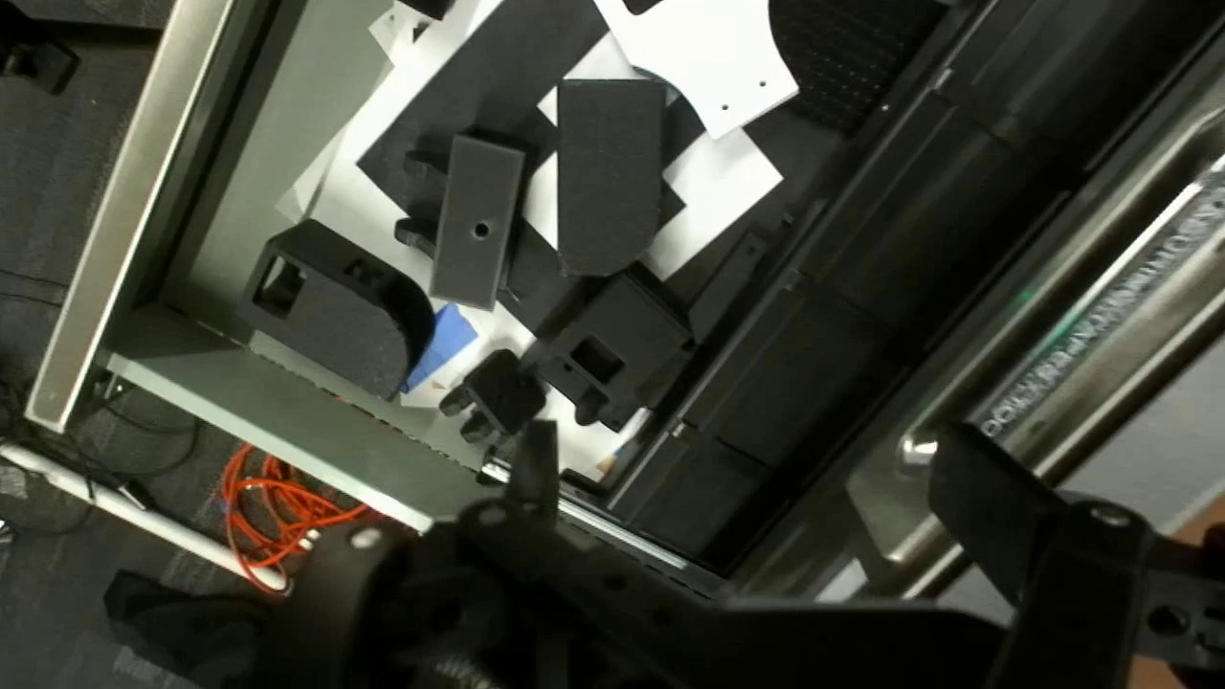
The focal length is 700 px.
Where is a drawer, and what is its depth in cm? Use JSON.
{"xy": [268, 402], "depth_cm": 35.1}
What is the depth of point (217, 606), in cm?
128.3
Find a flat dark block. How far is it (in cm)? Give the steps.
Position in the image: (474, 206)
Edge pixels: (459, 304), (491, 141)
Size in pixels = sqrt((491 - 459)**2 + (304 - 141)**2) = 166 px
Real size ~ 7.5 cm
Depth = focal length * real size / size in pixels = 700 * 7.5 / 166 = 31.6 cm
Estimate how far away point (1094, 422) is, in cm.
21.0
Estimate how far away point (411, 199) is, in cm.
34.2
